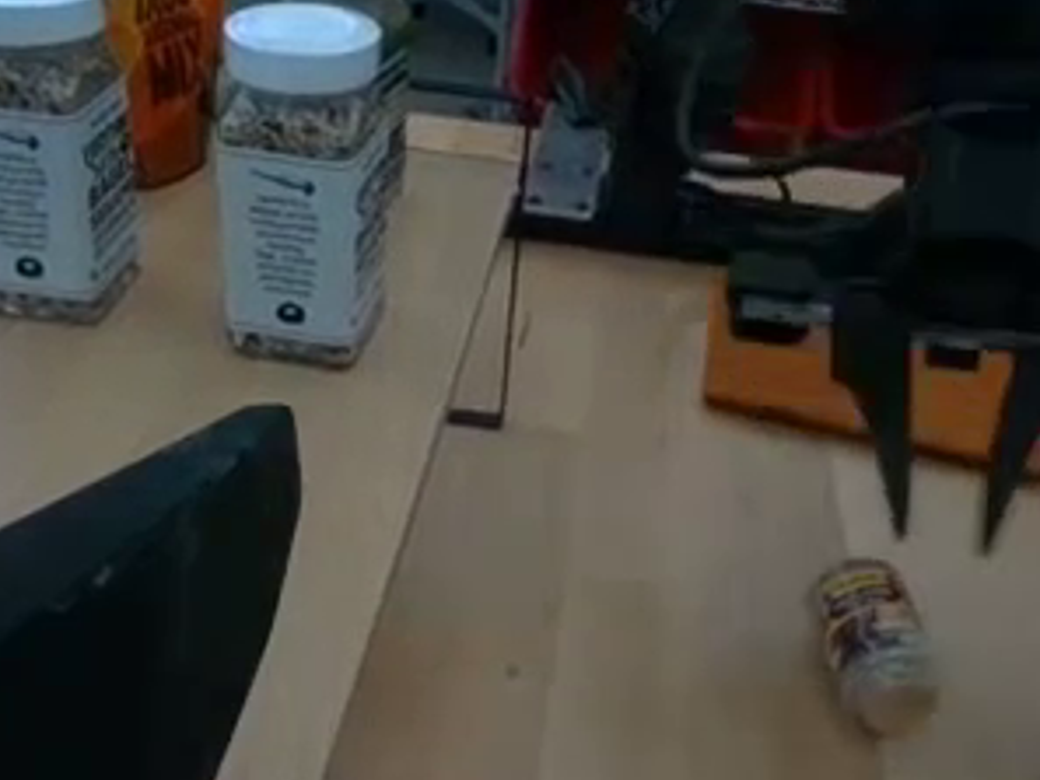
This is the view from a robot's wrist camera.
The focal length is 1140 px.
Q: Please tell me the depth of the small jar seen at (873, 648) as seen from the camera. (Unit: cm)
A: 44 centimeters
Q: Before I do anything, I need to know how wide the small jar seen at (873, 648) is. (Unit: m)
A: 0.04 meters
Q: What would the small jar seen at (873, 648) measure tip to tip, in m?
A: 0.07 meters
